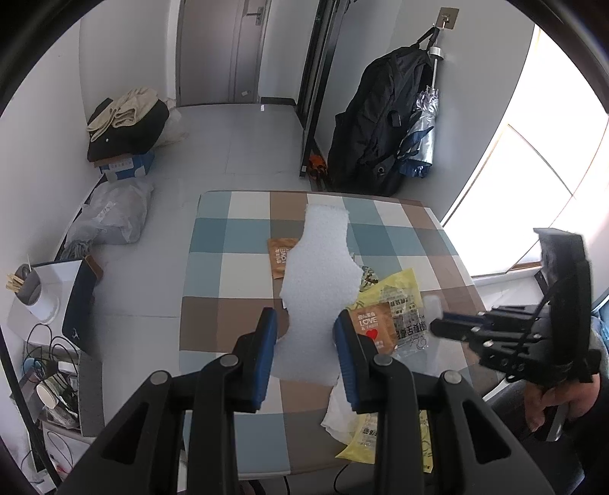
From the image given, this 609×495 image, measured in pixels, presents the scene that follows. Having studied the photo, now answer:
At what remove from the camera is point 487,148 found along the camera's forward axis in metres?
0.302

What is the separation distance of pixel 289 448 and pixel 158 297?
0.675m

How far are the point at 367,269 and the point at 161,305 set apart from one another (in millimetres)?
652

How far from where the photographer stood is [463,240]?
0.549 m

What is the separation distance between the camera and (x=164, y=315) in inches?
24.69

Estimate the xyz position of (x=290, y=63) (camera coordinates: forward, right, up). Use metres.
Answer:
(1.687, -0.123, 1.908)

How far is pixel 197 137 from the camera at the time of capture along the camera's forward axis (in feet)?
4.414

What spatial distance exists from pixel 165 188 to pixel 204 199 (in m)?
0.858

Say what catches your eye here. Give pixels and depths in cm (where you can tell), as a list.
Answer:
- checked table (225,266): 27.7 cm
- box (129,166): 92.0 cm
- grey bag (110,217): 64.4 cm
- silver umbrella (427,130): 39.6 cm
- cup (34,293)
- long white foam sheet (319,281): 11.2 cm

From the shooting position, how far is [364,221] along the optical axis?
1.227 feet

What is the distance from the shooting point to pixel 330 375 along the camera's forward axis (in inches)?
4.40

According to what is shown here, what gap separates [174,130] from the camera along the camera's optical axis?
3.799ft

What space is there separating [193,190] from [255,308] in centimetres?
95.4

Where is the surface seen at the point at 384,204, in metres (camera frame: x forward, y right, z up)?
(0.414, 0.152, 0.103)

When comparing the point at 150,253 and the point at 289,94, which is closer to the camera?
the point at 150,253

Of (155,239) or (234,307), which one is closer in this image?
(234,307)

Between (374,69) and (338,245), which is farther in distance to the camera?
(374,69)

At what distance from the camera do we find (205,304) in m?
0.242
